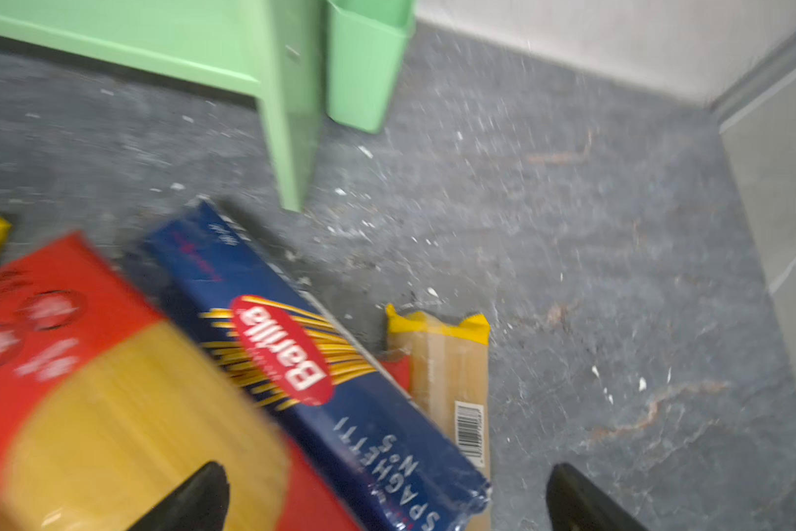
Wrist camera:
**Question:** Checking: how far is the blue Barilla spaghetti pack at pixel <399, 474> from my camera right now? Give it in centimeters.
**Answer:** 17.8cm

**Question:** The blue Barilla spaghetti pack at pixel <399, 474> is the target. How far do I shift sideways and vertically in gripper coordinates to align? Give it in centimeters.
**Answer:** 0.2cm right and 7.5cm down

